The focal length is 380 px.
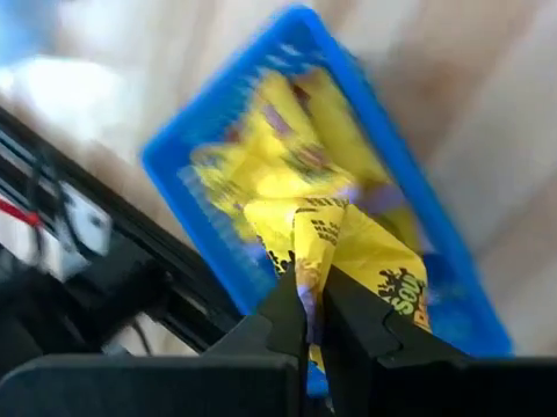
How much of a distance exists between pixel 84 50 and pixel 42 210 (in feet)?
0.467

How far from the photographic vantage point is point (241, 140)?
17.1cm

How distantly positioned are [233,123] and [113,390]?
149 millimetres

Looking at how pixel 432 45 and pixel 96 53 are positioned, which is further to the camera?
pixel 96 53

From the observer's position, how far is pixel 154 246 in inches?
10.85

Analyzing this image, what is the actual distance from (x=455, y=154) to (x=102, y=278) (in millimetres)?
217

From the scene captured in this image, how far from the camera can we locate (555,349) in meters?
0.188

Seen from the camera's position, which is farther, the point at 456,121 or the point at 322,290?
the point at 456,121

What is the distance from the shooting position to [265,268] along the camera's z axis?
19.7cm

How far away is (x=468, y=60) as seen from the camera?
0.511ft

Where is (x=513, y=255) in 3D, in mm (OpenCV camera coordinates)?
(113, 23, 179)

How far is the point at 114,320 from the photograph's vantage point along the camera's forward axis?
25.2cm

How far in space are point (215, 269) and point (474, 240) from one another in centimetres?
13.2

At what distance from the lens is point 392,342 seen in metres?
0.062

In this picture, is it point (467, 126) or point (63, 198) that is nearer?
point (467, 126)

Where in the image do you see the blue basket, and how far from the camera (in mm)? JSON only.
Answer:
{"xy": [391, 150], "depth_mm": 139}

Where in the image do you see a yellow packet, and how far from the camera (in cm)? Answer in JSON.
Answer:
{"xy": [351, 249], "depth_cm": 11.1}

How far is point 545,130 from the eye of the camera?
15.3 centimetres

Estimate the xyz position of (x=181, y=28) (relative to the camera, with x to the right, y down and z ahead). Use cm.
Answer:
(-5.5, -10.2, 21.2)
